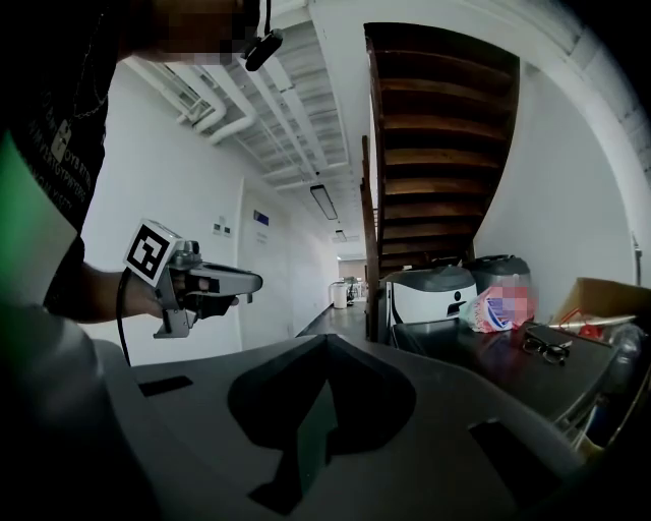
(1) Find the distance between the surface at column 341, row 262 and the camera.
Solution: 5.51 m
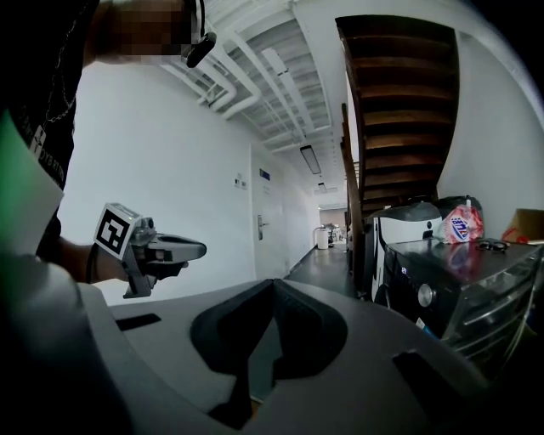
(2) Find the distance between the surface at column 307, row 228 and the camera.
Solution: 4.12 m
